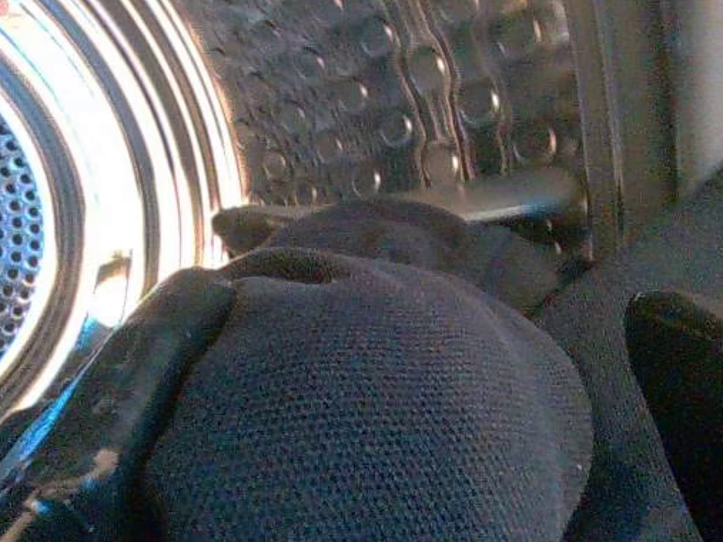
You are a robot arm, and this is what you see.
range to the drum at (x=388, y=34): 34.7 centimeters
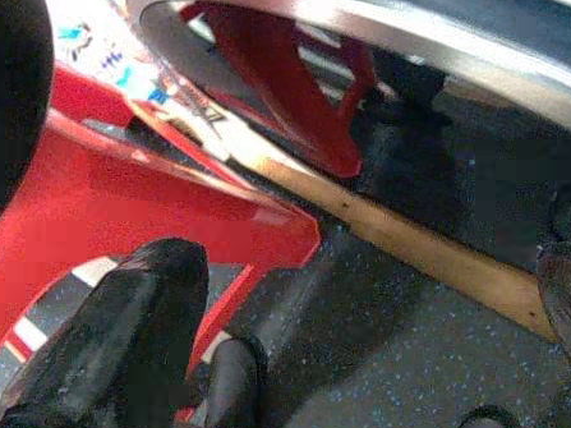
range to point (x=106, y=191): 31.9 centimeters
